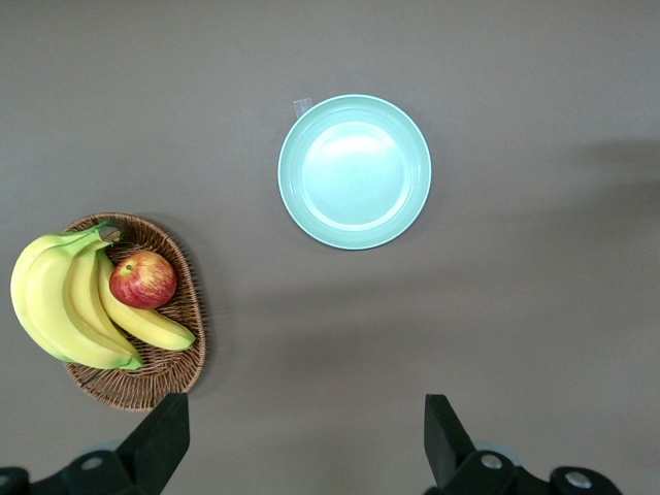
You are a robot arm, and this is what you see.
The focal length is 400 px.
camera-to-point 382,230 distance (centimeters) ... 53
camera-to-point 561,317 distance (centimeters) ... 56
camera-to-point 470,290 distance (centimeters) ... 56
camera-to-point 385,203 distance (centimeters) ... 53
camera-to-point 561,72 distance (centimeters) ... 52
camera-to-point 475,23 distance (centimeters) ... 51
